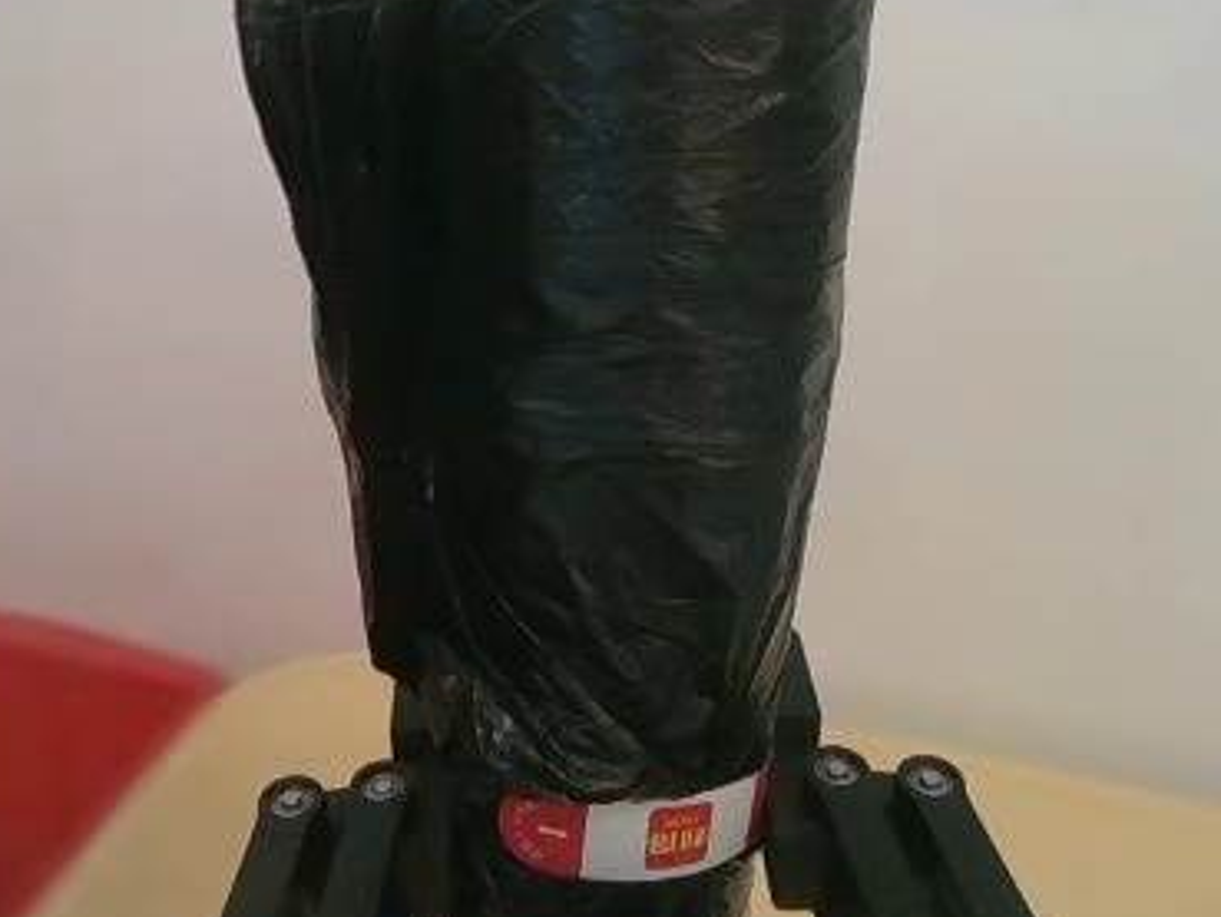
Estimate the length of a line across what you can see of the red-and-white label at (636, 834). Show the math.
Physical size ≈ 2.7 cm
Edge pixels: (506, 847), (759, 822)
Apparent size = √((759 - 506)² + (847 - 822)²) = 254 px
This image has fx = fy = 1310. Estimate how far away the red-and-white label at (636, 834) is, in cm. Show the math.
Distance = focal length · physical size / apparent size = 1310 · 2.7 / 254 = 13.9 cm
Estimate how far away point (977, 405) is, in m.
0.388
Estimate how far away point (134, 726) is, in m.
0.362
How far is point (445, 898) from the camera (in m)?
0.144
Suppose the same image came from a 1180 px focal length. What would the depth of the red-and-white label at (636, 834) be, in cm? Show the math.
Distance = focal length · physical size / apparent size = 1180 · 2.7 / 254 = 12.5 cm
